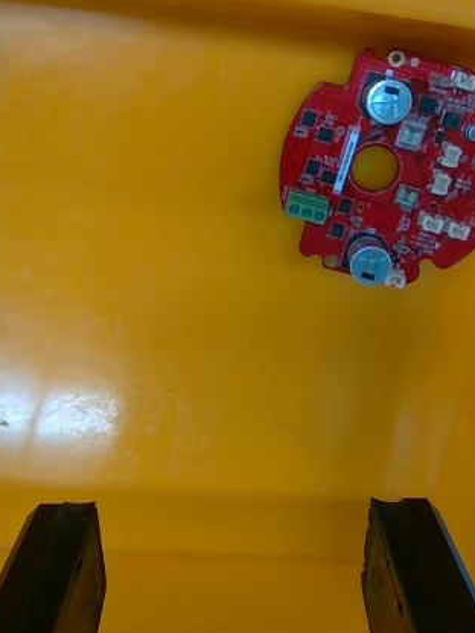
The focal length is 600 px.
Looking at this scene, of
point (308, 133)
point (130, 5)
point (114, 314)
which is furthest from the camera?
point (114, 314)

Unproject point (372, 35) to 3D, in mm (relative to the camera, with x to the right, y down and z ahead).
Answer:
(50, -104, 211)

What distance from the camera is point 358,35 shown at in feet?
0.694

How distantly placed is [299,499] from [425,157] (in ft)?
0.604

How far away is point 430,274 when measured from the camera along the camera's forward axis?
26.4cm

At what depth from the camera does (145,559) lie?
12.81 inches

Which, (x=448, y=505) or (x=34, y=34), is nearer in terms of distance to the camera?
(x=34, y=34)

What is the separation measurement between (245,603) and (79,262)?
189mm

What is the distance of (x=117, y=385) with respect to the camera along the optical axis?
0.913ft

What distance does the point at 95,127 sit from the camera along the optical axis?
0.732 feet

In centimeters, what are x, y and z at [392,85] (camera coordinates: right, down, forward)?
(5.5, -8.2, 20.3)

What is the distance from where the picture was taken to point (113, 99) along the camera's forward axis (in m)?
0.219

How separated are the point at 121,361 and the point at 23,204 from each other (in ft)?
0.267

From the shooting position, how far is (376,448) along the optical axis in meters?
0.307

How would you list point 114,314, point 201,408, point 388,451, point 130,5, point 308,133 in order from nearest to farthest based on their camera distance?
point 130,5
point 308,133
point 114,314
point 201,408
point 388,451

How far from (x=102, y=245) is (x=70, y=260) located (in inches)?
0.59

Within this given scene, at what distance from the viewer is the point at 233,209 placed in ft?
0.798

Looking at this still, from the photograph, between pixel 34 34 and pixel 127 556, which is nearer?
pixel 34 34

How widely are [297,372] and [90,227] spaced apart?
4.51 inches

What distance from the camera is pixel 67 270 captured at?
0.821ft

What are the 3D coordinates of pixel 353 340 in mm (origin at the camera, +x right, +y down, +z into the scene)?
(53, 10, 277)

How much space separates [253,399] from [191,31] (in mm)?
165

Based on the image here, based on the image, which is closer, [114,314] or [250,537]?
[114,314]
